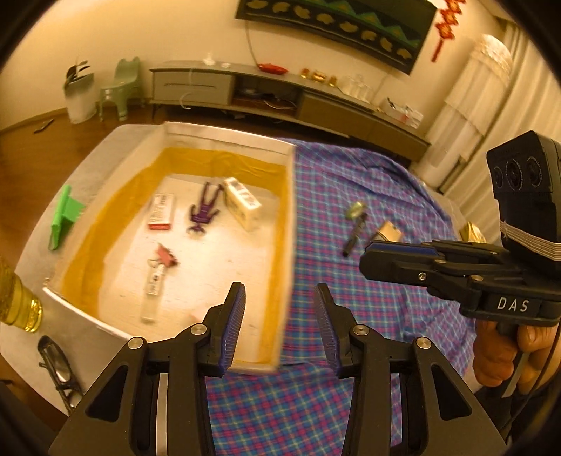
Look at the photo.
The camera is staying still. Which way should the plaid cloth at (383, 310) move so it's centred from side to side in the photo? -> left
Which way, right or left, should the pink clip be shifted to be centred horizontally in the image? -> right
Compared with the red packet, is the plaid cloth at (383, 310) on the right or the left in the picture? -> right
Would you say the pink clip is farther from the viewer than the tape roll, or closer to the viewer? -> closer
